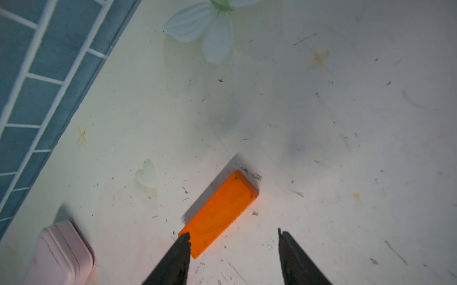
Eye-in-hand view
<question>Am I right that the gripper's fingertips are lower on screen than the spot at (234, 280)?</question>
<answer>no</answer>
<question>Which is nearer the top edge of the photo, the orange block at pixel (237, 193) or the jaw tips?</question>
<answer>the orange block at pixel (237, 193)</answer>
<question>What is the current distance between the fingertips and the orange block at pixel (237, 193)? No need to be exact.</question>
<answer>0.05 m</answer>
